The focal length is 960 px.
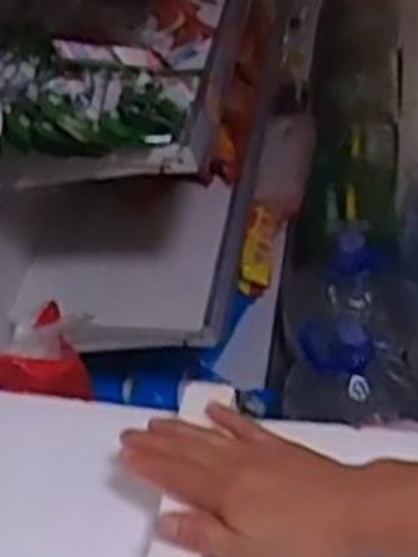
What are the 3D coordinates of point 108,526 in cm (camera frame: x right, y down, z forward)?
(-7.0, 17.1, 66.1)

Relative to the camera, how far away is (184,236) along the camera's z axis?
170.3 centimetres

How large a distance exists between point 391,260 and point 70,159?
89.2 centimetres

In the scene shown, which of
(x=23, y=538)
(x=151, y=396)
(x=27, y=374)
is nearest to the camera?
(x=23, y=538)

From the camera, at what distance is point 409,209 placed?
6.774 ft

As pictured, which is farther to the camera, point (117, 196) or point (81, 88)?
point (117, 196)

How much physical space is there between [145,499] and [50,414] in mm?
121

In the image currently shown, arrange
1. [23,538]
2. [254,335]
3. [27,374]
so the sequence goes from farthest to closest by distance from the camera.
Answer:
1. [254,335]
2. [27,374]
3. [23,538]

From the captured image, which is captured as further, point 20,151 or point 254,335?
point 254,335

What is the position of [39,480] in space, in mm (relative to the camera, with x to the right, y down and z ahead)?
(-124, 147, 696)

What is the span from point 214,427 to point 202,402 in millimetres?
35

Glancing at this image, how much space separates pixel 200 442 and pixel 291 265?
1427mm

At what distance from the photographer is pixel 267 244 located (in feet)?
6.579

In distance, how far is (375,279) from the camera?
1.899 m

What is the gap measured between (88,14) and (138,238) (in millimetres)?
417

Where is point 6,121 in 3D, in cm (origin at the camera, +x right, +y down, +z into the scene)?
(-25.1, -19.4, 117.0)

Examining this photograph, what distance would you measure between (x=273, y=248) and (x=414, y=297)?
303 mm

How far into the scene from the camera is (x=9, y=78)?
4.132 feet

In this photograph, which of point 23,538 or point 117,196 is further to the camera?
point 117,196

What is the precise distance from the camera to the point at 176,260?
1641 millimetres

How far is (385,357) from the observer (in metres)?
1.594

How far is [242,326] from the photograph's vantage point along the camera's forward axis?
187.1 centimetres

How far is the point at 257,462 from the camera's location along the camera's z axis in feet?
2.031
